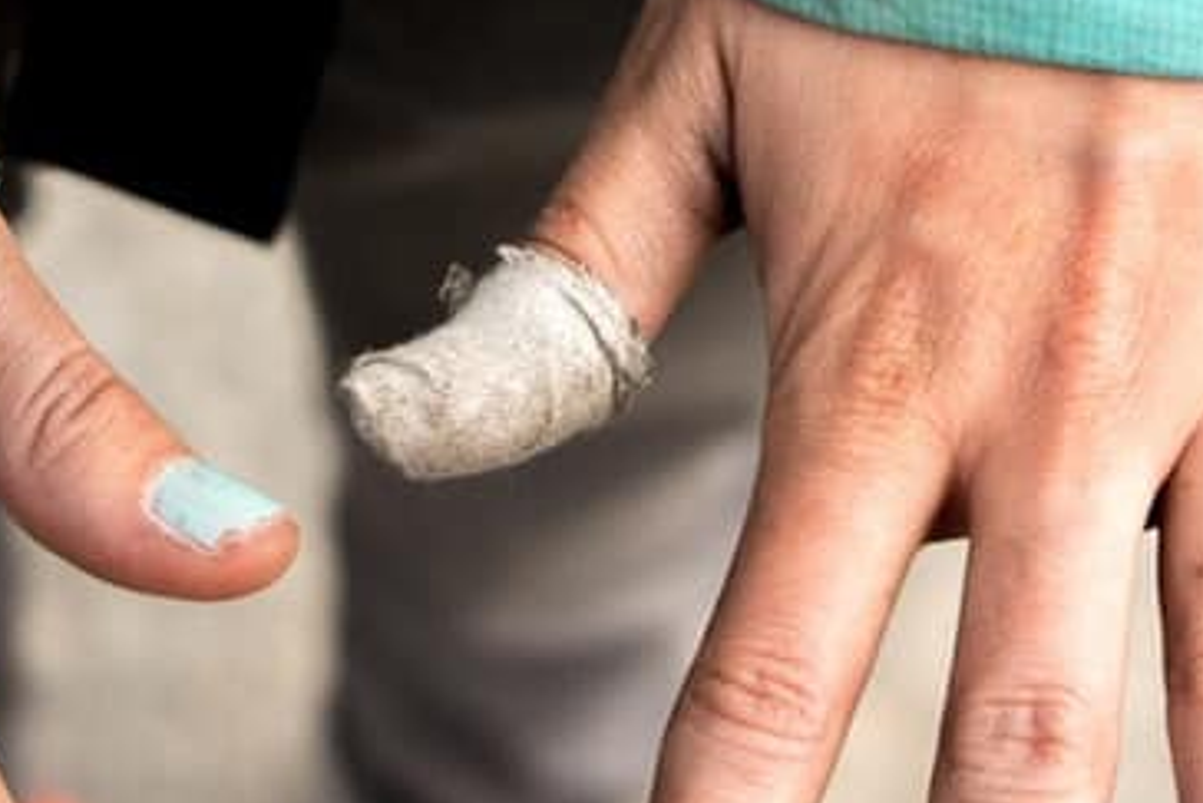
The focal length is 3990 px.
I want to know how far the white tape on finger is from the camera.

around 582 millimetres

